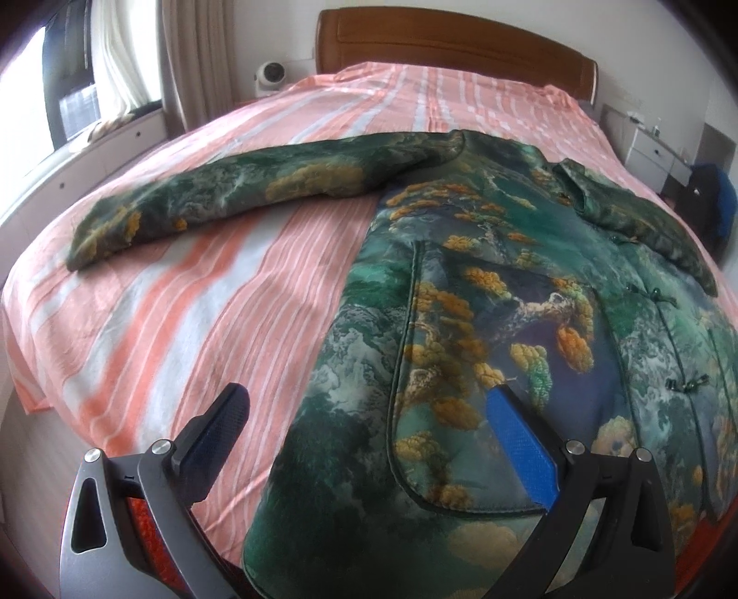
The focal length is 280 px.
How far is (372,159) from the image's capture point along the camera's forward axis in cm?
24.0

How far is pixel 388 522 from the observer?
0.079 m

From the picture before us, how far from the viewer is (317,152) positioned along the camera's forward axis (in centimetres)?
29.3

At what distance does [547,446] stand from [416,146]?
0.285 meters

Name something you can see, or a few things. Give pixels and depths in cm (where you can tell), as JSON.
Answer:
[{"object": "jacket", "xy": [485, 277], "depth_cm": 15.7}, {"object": "headboard", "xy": [452, 46]}, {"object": "bed sheet", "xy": [185, 286], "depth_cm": 18.4}]

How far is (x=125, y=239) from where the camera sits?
0.193 meters

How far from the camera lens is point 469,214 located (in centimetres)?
20.4

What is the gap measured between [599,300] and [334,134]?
44.3cm

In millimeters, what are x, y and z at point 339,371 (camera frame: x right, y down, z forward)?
(-11, 26, 116)

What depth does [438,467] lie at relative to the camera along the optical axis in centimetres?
9.4

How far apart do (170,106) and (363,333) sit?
2202 mm

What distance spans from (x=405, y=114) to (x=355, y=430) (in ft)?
2.340

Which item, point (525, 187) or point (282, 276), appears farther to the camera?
point (525, 187)

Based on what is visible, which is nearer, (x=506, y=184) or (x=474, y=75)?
(x=506, y=184)

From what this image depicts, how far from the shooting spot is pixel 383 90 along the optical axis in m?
0.896

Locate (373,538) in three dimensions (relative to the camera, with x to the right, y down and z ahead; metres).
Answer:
(0.002, 0.080, 0.075)

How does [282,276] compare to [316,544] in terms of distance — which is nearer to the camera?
[316,544]

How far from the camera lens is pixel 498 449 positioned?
0.321 ft
